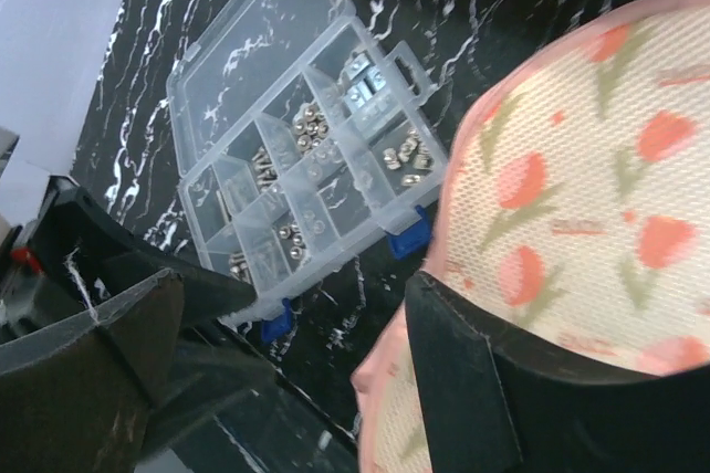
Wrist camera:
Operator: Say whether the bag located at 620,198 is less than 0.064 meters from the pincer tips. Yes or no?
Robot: no
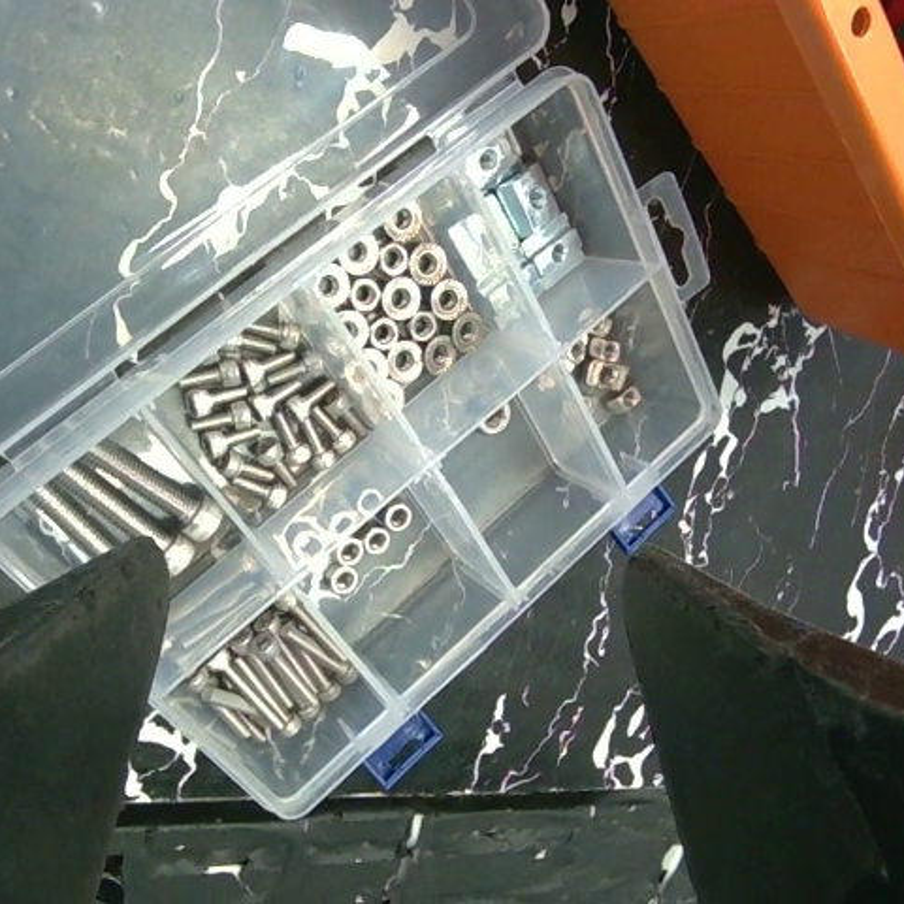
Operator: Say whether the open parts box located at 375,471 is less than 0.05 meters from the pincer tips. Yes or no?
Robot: no
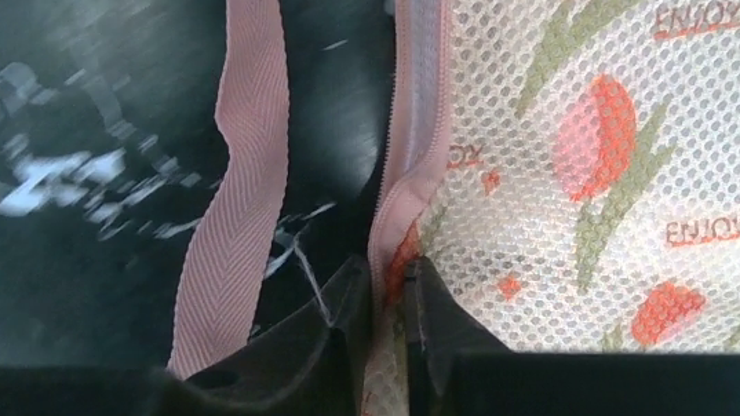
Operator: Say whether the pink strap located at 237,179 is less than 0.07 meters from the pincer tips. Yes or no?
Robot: yes
